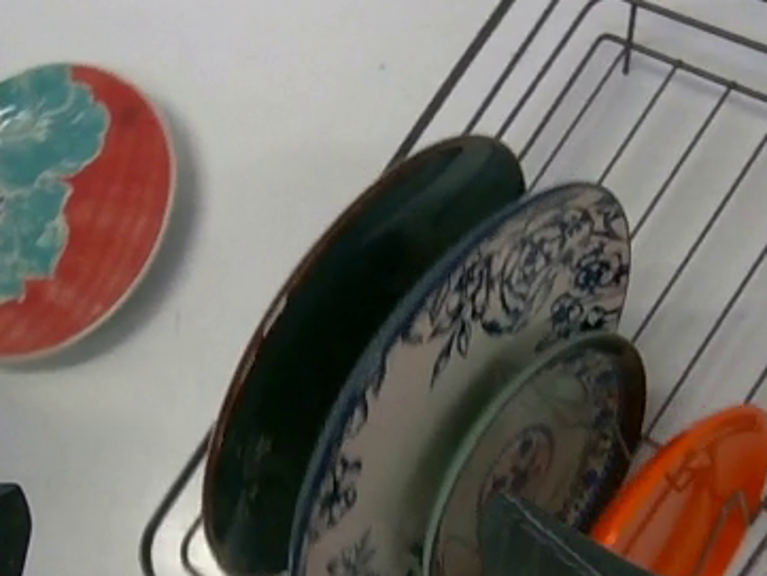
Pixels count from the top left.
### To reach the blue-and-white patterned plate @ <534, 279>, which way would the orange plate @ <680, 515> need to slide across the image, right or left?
left

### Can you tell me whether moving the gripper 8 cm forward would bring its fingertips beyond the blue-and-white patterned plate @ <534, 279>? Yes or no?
no

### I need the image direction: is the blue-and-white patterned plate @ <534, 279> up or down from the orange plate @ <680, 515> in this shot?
up

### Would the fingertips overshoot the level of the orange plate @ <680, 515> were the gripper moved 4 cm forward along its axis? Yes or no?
no

